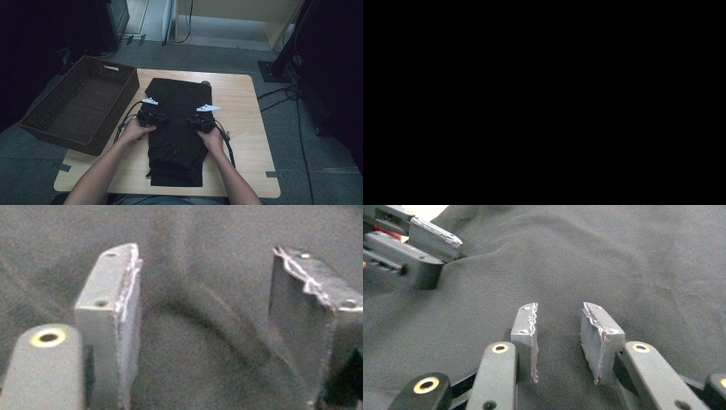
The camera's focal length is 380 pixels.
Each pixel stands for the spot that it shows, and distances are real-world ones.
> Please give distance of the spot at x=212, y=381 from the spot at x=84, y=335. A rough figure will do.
Best guess: 55 millimetres.
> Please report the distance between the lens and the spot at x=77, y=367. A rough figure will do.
Roughly 62 millimetres.
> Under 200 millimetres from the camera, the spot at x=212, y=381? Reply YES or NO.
YES
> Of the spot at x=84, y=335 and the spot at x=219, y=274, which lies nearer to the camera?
It's the spot at x=84, y=335.
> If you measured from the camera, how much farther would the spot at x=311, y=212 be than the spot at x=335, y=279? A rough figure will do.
The spot at x=311, y=212 is farther by 75 millimetres.
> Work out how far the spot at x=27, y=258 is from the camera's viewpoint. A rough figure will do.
I'd say 110 millimetres.
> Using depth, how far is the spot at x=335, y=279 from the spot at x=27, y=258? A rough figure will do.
They're about 84 millimetres apart.
